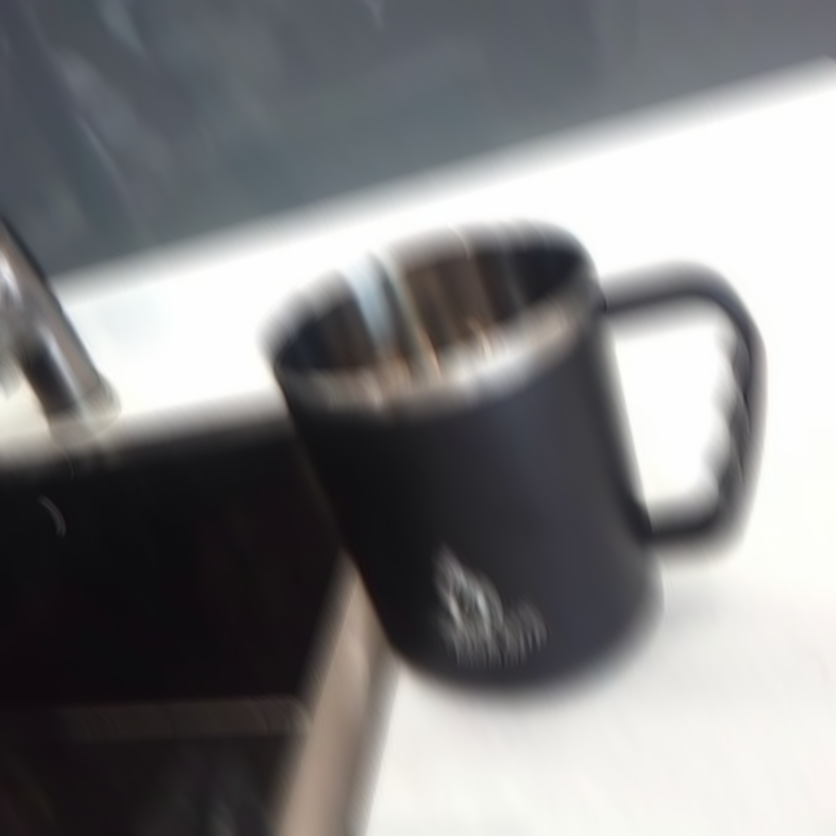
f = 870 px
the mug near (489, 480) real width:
110 millimetres.
